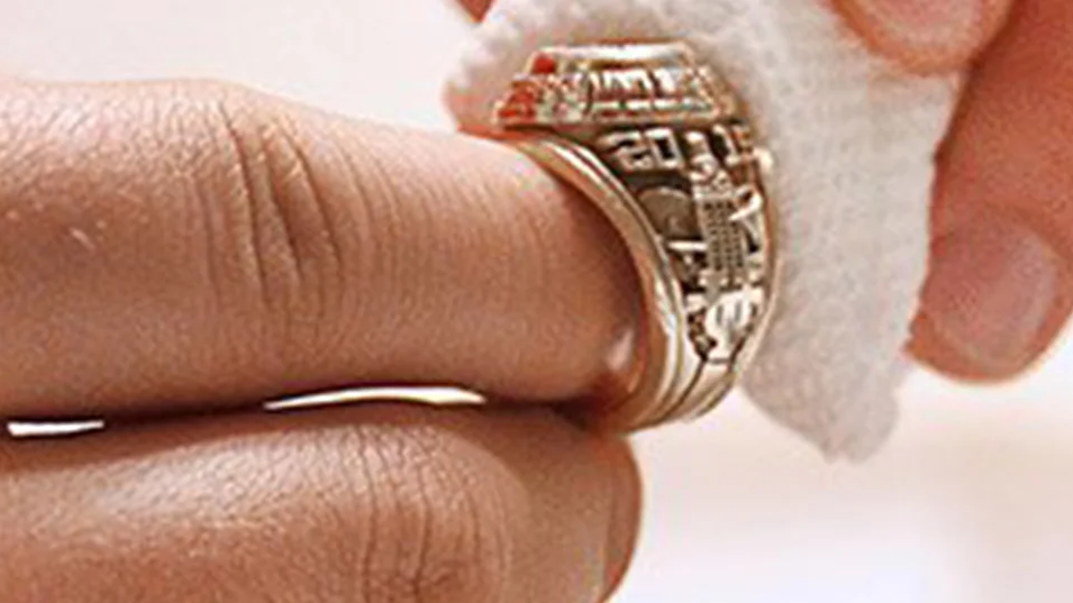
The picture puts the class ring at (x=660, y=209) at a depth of 13.8 inches.
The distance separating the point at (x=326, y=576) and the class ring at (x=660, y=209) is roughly 1.4 inches.
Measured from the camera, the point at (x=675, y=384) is 14.0 inches away.
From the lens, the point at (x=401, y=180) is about 13.3 inches away.
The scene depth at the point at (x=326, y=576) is 13.1 inches.
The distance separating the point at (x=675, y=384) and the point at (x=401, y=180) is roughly 1.1 inches.
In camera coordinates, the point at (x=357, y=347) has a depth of 13.2 inches.
